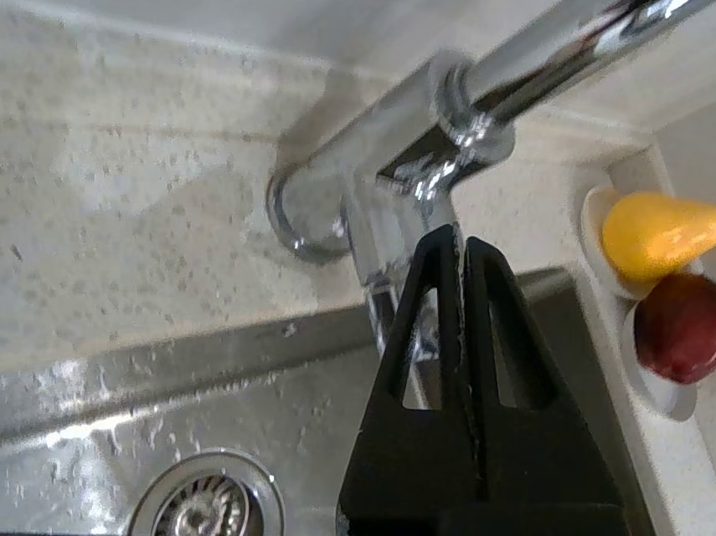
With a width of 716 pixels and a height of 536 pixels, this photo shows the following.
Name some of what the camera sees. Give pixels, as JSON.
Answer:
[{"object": "drain", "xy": [207, 506]}]

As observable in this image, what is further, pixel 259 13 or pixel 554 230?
pixel 554 230

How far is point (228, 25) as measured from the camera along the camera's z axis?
0.789 ft

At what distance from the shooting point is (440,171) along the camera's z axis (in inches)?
8.90

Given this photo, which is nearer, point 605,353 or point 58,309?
point 58,309

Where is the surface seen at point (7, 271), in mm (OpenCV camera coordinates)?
(-123, 1, 202)

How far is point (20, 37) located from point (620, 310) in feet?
1.470

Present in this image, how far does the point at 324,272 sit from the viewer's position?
286 millimetres

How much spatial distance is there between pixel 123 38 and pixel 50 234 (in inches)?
3.24

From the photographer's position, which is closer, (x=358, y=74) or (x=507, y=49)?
(x=507, y=49)

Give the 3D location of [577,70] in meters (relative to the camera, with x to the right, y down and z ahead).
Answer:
(0.076, -0.068, 0.182)

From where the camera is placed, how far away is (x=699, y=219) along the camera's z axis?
0.440m

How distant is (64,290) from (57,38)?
94 mm

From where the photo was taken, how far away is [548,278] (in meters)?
0.442

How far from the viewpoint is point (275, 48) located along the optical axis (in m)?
0.262

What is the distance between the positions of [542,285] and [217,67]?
30.8cm

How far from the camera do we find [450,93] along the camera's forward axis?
21.2 cm

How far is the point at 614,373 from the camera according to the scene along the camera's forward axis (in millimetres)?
433
